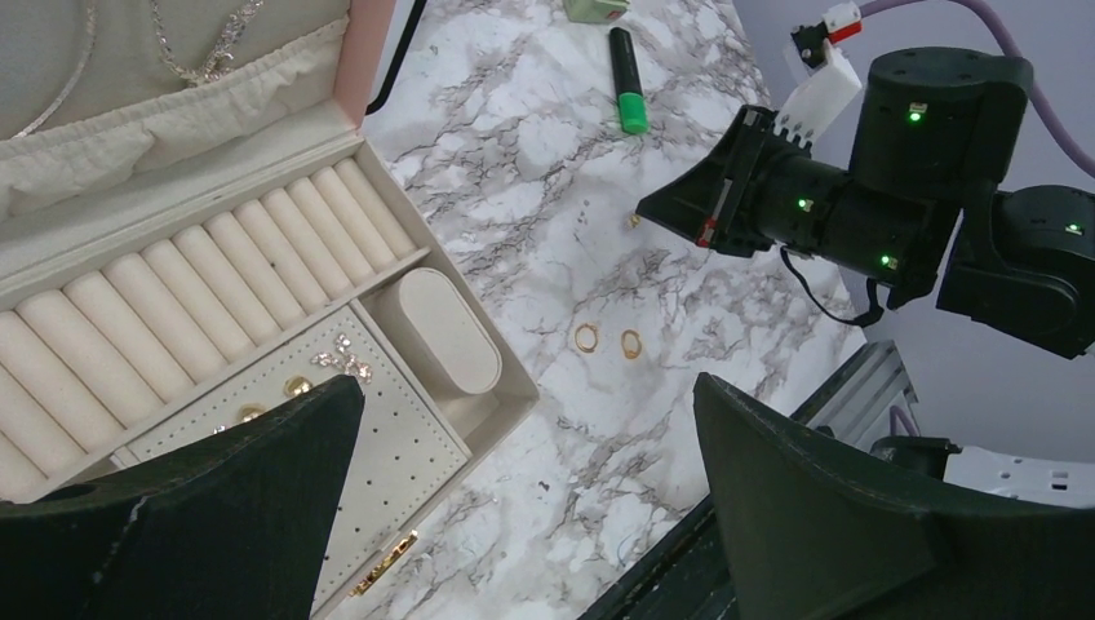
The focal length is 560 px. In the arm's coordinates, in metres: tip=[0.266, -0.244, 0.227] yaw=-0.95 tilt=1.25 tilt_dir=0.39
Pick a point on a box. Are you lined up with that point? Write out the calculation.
Box: at (158, 155)
Where the gripper would land if lowered vertically: (320, 442)
Offset right in the image ≈ -0.096 m
Offset up in the image ≈ 0.093 m
Image right, in the arm's axes = (cos(yaw), sin(yaw)) = (cos(-0.95), sin(-0.95)) = (0.582, -0.813)
Image up, in the arm's axes = (-sin(yaw), cos(yaw)) = (0.813, 0.582)
Move = offset right × image right + offset up × image up = -0.096 × (0.582, -0.813) + 0.093 × (0.813, 0.582) = (0.020, 0.132) m
Target = tip + move = (0.266, -0.244) + (0.020, 0.132) = (0.286, -0.112) m
Length of the move = √(0.020² + 0.132²) = 0.134 m
Lined up (within 0.02 m)? 0.134 ≥ 0.02, so no
